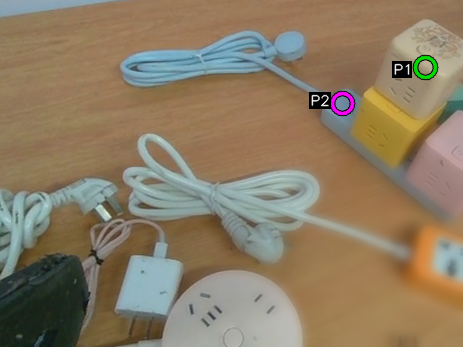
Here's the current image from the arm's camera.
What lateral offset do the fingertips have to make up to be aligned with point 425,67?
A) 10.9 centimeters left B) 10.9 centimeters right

B

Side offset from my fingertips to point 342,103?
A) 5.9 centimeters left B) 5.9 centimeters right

B

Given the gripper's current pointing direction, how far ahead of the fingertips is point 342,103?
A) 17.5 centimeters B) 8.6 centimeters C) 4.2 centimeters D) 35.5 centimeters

D

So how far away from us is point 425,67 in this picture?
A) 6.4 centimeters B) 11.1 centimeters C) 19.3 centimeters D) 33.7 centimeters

D

